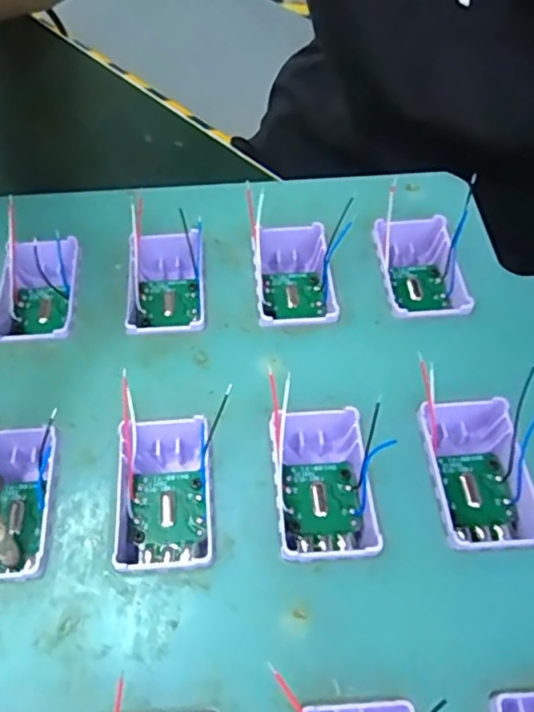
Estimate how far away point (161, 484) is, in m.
0.122
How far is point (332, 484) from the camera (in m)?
0.122
